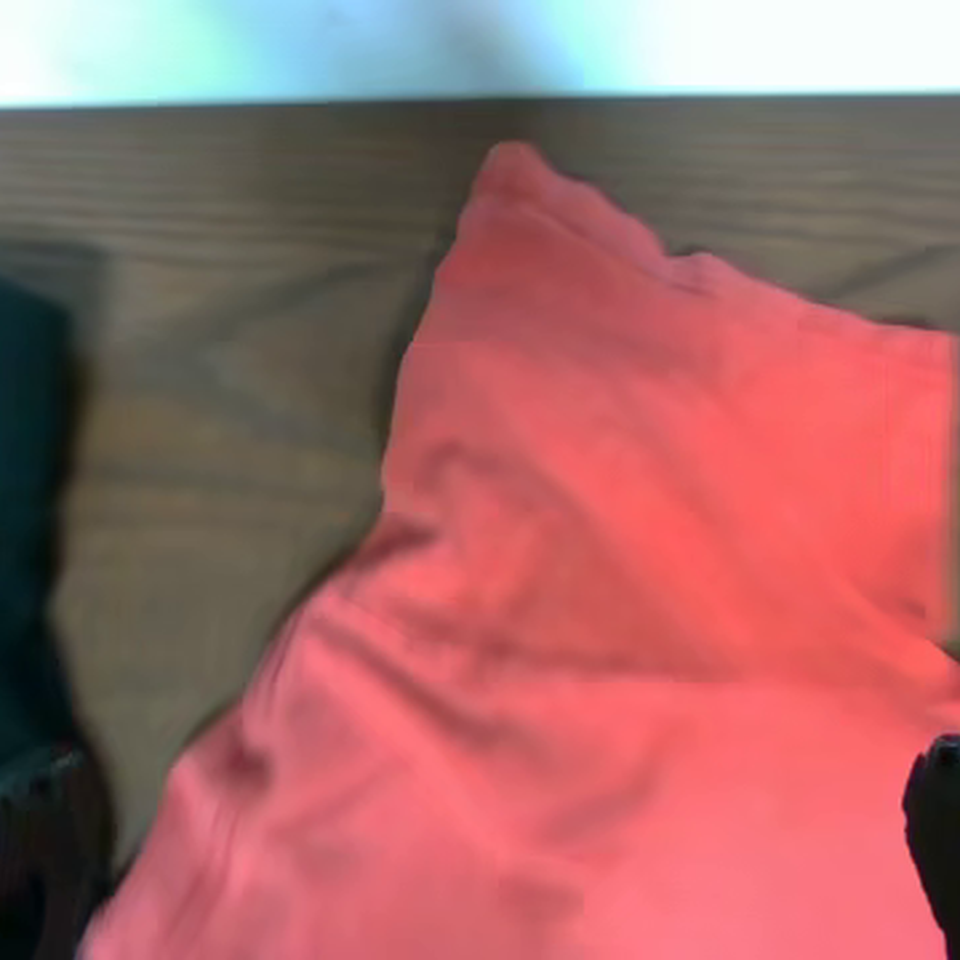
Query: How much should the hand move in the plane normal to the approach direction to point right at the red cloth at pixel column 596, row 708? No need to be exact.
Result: To line the gripper up with the red cloth at pixel column 596, row 708 in its own frame, it should move 3 cm to the right and 12 cm down.
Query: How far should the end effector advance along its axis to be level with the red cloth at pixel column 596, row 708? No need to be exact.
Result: 16 cm from the fingertips.
